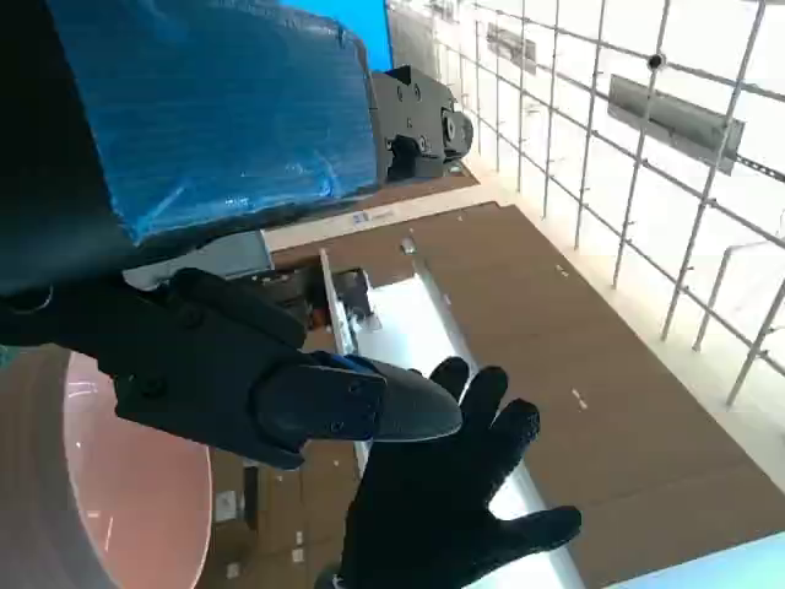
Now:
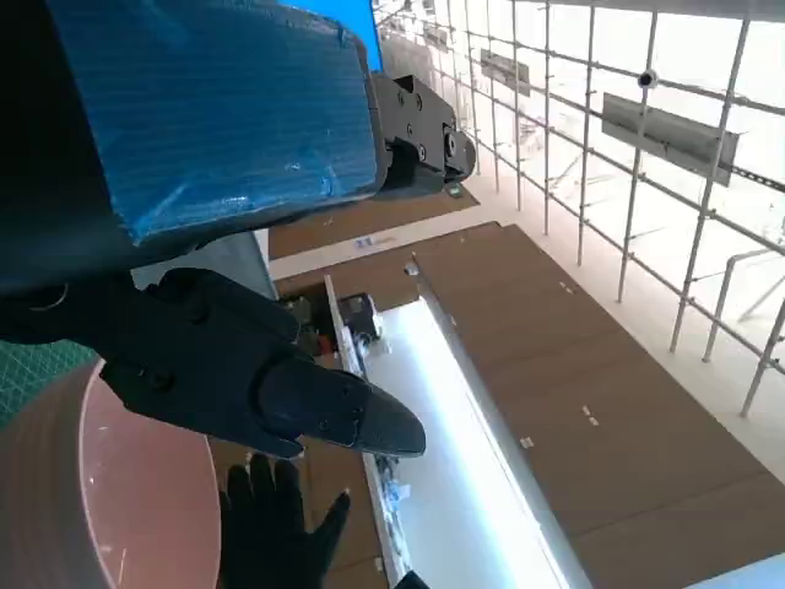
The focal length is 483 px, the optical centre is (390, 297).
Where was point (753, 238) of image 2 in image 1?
[752, 229]
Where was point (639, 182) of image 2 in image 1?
[641, 167]
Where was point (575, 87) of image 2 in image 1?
[582, 67]
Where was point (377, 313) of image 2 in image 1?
[371, 289]
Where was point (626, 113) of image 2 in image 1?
[633, 96]
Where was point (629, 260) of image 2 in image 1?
[626, 246]
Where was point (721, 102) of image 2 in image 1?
[731, 88]
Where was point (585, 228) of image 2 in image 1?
[584, 212]
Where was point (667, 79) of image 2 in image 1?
[677, 62]
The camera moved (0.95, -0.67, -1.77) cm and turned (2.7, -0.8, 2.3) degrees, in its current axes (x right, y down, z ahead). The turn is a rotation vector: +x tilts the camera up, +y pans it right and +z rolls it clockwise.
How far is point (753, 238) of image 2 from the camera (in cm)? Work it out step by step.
Same point in image 1: (752, 229)
Lens distortion: small
With the camera's turn undone = (752, 229) rotated by (-2.7, 0.8, -2.3) degrees = (758, 237)
Disparity in x = 758 - 753 = 5 px, too small to triangulate
Depth by eye: about 256.3 cm
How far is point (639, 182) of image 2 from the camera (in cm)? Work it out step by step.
Same point in image 1: (641, 167)
Lens distortion: small
With the camera's turn undone = (641, 167) rotated by (-2.7, 0.8, -2.3) degrees = (642, 180)
Disparity in x = 642 - 639 = 3 px, too small to triangulate
Depth by eye: about 322.1 cm
